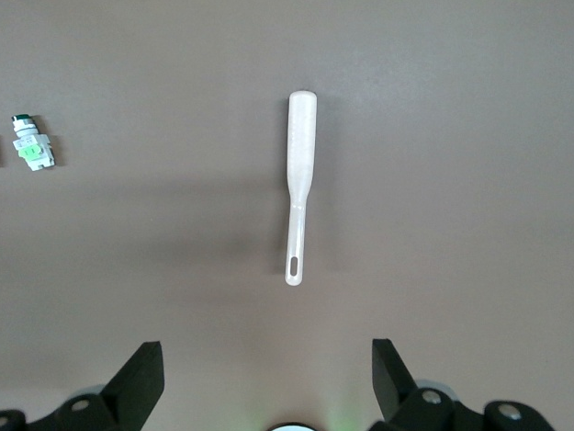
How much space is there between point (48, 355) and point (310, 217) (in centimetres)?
56.8

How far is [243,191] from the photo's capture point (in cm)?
57.6

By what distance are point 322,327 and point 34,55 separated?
63.5cm

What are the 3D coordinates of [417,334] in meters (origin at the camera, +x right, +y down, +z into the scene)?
(0.230, 0.210, 0.622)

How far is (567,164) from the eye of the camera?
536 millimetres

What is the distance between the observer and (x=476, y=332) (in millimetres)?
615

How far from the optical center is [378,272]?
0.597 metres

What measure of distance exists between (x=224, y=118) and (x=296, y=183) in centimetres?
15.1

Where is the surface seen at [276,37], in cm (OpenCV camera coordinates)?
(-1.5, -25.9, 51.5)

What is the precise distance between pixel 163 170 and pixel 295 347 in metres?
0.384

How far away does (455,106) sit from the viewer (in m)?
0.524

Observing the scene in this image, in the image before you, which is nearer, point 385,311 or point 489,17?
point 489,17

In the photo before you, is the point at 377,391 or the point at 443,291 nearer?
the point at 377,391

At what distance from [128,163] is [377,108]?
1.316 ft

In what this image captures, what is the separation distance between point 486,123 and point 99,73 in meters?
0.592

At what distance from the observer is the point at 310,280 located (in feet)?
1.995

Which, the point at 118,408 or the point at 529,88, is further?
the point at 529,88

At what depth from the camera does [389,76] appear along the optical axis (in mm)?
520

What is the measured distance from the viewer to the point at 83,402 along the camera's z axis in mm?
105

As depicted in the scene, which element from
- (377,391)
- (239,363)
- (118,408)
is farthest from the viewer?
(239,363)

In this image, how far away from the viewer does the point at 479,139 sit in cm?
53.4

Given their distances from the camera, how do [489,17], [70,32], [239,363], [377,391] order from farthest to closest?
1. [239,363]
2. [70,32]
3. [489,17]
4. [377,391]

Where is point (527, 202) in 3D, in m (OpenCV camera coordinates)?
(0.381, -0.020, 0.554)
